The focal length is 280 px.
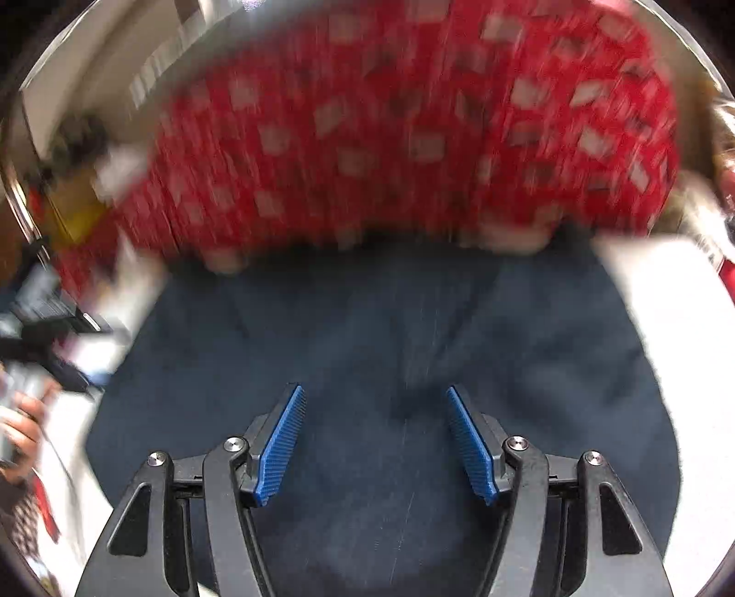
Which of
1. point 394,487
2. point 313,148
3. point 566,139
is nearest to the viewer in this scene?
point 394,487

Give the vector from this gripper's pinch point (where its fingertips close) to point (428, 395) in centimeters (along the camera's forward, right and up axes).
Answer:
(1.6, 2.8, -0.7)

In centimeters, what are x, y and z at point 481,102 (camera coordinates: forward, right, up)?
(20.7, 10.7, 20.9)

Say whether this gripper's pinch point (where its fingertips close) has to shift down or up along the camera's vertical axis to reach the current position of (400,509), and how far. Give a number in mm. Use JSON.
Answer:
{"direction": "down", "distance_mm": 51}

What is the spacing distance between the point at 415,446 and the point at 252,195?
14.70 inches

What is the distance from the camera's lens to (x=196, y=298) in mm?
253

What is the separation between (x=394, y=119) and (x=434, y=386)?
26.1 centimetres

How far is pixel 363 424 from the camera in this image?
141mm

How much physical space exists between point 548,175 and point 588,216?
0.242ft

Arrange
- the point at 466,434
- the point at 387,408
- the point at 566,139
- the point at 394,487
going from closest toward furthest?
the point at 466,434 < the point at 394,487 < the point at 387,408 < the point at 566,139

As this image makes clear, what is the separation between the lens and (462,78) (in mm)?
195

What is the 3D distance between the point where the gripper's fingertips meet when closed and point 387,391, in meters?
0.025

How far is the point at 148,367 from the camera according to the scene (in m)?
0.205

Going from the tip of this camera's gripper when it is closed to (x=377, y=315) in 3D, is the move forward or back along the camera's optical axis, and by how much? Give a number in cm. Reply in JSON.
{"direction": "forward", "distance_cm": 6.3}

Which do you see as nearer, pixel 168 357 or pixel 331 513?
pixel 331 513

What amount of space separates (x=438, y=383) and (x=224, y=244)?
1.419 ft

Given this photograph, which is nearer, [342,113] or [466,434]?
[466,434]

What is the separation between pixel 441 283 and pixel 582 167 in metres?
0.224

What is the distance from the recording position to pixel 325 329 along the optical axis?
0.197 m

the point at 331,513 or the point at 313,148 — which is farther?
the point at 313,148

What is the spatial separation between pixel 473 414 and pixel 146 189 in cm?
59.4

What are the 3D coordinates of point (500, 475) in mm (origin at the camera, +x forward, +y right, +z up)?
(66, 37, -46)

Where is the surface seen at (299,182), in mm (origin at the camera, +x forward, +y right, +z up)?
(323, -93, 167)

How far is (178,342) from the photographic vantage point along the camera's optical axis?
0.220 metres

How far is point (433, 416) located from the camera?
0.452 feet

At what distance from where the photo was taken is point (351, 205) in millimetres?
332

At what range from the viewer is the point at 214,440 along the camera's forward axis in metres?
0.145
